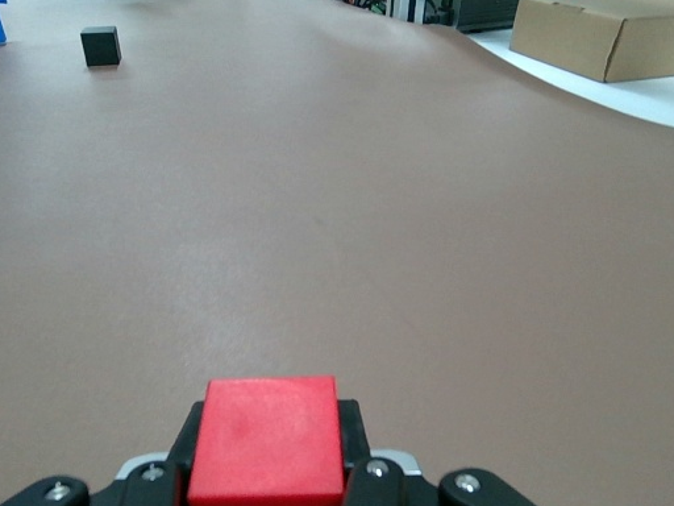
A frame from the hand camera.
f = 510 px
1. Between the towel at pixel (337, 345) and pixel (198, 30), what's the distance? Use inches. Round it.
towel not visible
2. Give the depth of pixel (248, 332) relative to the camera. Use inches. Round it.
8 inches
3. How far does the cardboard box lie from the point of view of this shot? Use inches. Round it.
21 inches
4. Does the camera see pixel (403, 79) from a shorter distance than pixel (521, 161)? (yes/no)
no
